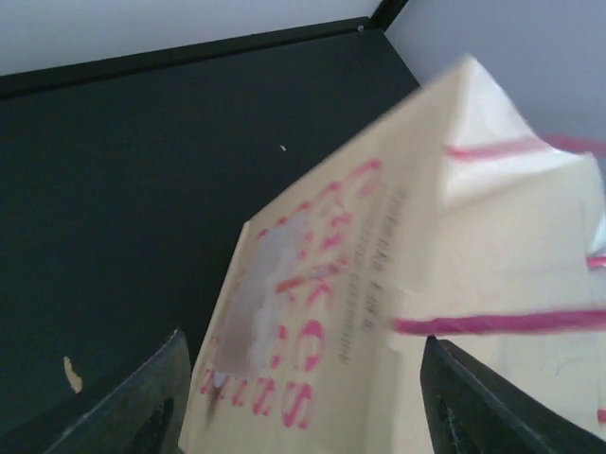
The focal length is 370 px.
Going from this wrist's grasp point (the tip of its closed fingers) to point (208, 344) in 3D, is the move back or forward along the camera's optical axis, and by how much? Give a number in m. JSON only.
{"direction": "forward", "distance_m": 0.225}

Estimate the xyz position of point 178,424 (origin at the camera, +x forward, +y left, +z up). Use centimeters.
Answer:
(8.8, 3.0, -4.7)

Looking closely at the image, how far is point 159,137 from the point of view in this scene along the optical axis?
39.4 cm

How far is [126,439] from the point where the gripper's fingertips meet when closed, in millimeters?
44

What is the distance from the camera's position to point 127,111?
1.279 ft

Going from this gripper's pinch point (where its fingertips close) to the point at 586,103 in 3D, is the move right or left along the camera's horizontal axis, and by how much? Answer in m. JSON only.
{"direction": "right", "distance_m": 0.388}

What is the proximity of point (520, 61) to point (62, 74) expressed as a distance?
0.597 metres

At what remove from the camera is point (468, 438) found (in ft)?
0.254

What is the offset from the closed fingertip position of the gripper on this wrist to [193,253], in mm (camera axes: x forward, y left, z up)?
(270, 109, 10)

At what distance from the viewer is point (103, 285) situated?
1.061 feet

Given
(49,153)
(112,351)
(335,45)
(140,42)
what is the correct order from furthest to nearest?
(335,45) → (140,42) → (49,153) → (112,351)

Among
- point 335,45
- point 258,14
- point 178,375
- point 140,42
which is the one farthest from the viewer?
point 335,45

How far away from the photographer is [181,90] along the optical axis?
426mm

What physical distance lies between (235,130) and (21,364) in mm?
301

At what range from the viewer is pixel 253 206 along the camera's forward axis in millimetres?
411

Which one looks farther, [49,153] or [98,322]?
[49,153]

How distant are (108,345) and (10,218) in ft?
0.450

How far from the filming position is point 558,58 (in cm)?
50.6

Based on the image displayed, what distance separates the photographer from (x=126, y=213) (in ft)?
1.159

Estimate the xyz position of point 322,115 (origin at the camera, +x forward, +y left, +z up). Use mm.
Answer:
(502, -25, 154)

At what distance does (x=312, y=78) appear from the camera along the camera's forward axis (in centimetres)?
52.0

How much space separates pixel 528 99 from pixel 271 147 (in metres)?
0.404

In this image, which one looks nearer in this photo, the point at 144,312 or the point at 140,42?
the point at 144,312

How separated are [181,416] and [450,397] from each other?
0.209ft

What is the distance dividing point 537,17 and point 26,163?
0.643 meters

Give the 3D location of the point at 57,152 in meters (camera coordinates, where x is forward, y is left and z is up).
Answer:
(0.347, 0.233, 0.073)
